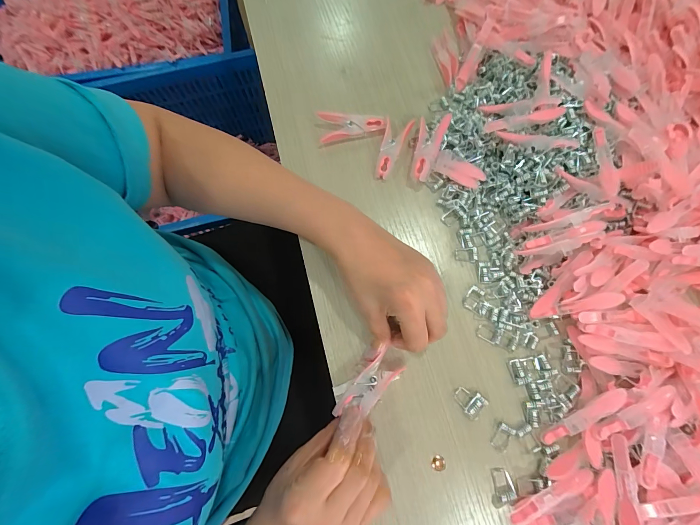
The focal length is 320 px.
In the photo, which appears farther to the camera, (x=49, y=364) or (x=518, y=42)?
(x=518, y=42)

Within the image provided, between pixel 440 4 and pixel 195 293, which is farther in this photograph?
pixel 440 4

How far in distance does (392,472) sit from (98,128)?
359 mm

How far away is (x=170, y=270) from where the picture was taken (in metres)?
0.228

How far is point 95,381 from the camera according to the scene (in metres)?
0.183

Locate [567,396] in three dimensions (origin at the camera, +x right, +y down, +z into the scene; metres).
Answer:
(0.200, 0.123, 0.295)

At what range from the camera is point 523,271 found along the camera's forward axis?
327 millimetres

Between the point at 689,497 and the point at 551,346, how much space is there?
0.455ft

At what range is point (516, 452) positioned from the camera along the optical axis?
28.4 centimetres

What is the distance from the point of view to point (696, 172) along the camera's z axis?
1.020 feet

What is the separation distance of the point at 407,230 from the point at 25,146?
29.7cm

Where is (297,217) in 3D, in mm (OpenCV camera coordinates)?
(-45, -39, 278)

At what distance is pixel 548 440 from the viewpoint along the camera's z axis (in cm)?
28.3

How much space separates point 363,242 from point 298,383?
11.41 inches

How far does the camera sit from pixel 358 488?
226 millimetres

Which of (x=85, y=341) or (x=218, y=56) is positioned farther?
(x=218, y=56)

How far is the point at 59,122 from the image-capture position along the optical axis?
0.705 feet

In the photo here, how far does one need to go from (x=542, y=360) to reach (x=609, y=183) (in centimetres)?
18.6

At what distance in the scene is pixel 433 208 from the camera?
0.356 meters

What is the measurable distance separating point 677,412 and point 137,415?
1.345ft

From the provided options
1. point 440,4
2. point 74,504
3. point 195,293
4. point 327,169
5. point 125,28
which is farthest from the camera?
point 125,28

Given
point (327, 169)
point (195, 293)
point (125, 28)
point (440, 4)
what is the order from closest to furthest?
point (195, 293)
point (327, 169)
point (440, 4)
point (125, 28)

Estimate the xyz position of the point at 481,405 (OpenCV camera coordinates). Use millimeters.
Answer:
(119, 130, 292)
